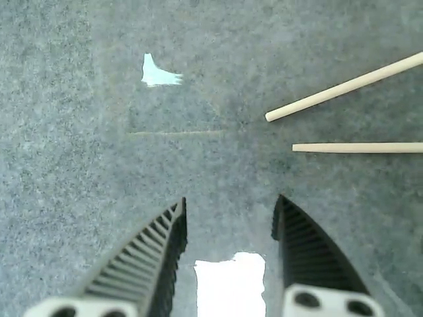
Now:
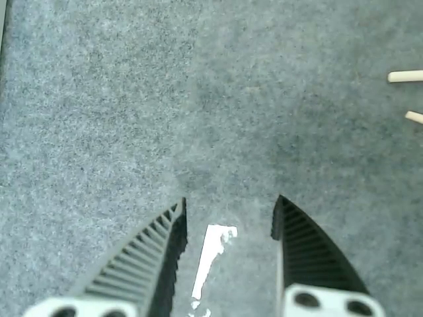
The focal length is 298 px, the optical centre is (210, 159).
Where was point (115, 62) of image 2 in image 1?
[43, 175]
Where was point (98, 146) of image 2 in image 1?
[48, 254]
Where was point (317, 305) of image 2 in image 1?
on the gripper
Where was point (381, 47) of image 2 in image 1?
[253, 94]
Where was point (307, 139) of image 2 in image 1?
[220, 192]
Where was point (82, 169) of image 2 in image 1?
[40, 279]
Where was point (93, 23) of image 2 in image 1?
[16, 148]
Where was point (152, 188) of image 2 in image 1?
hidden
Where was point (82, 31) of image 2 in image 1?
[10, 157]
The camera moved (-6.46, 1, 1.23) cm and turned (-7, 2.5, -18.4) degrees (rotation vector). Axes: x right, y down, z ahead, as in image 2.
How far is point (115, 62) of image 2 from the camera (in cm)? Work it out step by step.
Same point in image 1: (43, 175)
Lens distortion: small
Corrected for the turn = (43, 175) rotated by (7, -2.5, 18.4) degrees = (33, 81)
Parallax in x = 33 − 115 = -82 px
Pixels from centre = 33 − 210 = -177 px
Depth = (focal length × move right − pixels from centre × move ahead) ÷ parallax = (298 × (-6.46) − (-177) × 1.23) ÷ (-82) = (-1925.08 − (-217.71)) ÷ (-82) = -1707.37 ÷ (-82) = 20.8 cm
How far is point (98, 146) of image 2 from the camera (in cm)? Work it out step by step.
Same point in image 1: (48, 254)
Lens distortion: small
Corrected for the turn = (48, 254) rotated by (7, -2.5, 18.4) degrees = (18, 160)
Parallax in x = 18 − 98 = -80 px
Pixels from centre = 18 − 210 = -192 px
Depth = (focal length × move right − pixels from centre × move ahead) ÷ parallax = (298 × (-6.46) − (-192) × 1.23) ÷ (-80) = (-1925.08 − (-236.16)) ÷ (-80) = -1688.92 ÷ (-80) = 21.1 cm
